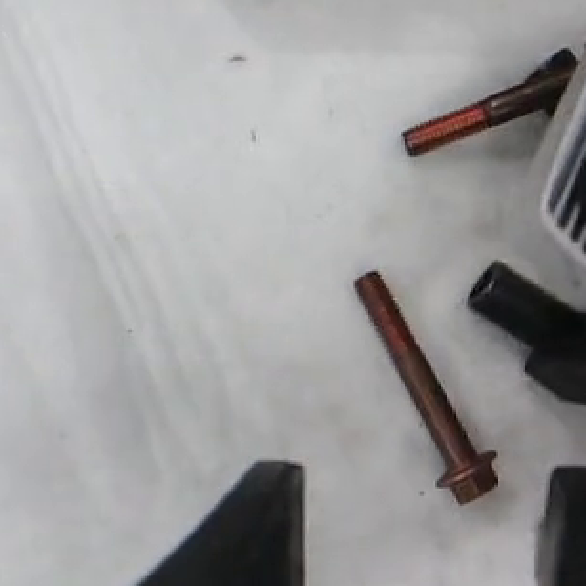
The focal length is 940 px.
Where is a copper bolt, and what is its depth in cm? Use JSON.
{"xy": [468, 476], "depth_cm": 27.5}
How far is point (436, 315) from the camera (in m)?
0.295
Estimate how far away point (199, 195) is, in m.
0.281
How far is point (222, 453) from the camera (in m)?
0.271
